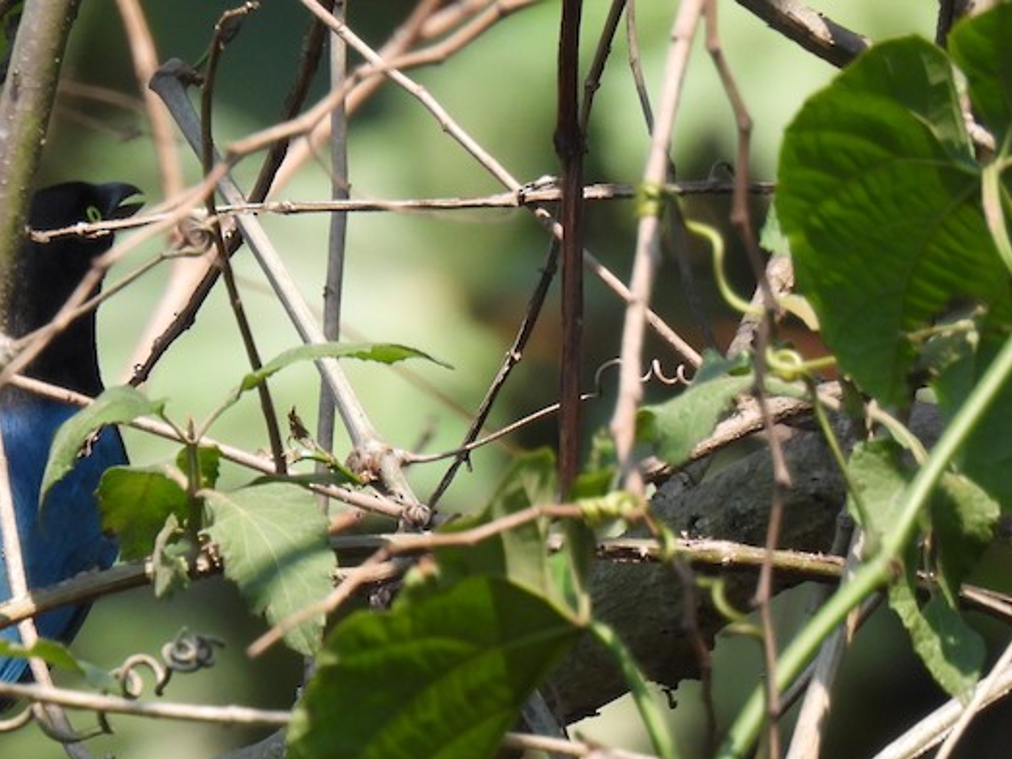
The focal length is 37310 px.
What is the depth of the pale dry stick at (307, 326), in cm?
964.9
